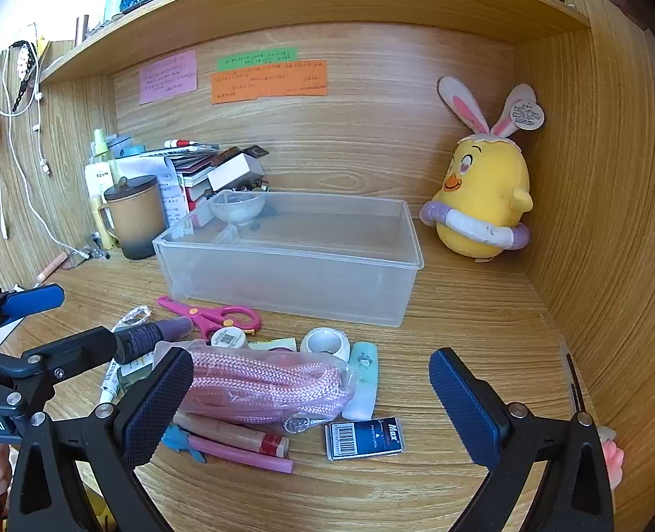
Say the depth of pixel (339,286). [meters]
0.24

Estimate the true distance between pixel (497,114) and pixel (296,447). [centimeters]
52

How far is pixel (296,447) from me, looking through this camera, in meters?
0.16

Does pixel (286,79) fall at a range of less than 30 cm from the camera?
No

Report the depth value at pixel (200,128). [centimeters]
44

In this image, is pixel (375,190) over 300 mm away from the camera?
Yes

